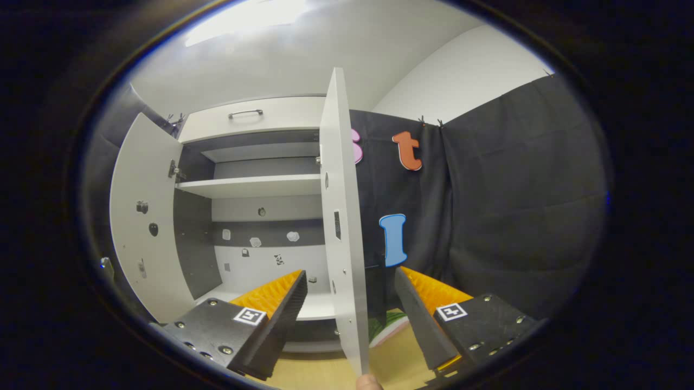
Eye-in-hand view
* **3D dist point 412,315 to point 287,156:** 69 centimeters
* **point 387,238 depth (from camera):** 84 centimeters
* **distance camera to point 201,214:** 48 centimeters
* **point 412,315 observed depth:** 9 centimeters
